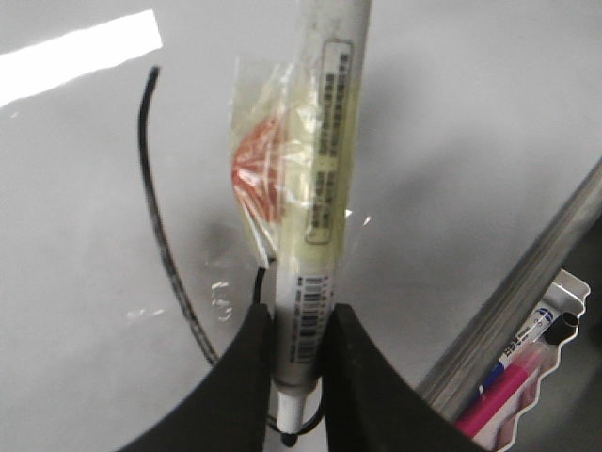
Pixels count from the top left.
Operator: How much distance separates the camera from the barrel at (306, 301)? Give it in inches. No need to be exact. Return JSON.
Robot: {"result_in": 4}
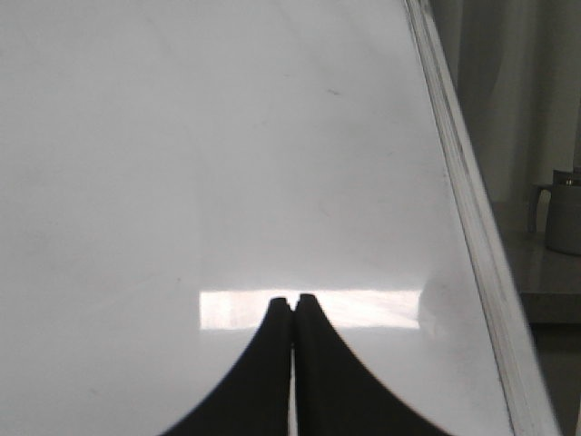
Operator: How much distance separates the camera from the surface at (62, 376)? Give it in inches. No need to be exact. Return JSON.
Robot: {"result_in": 8}
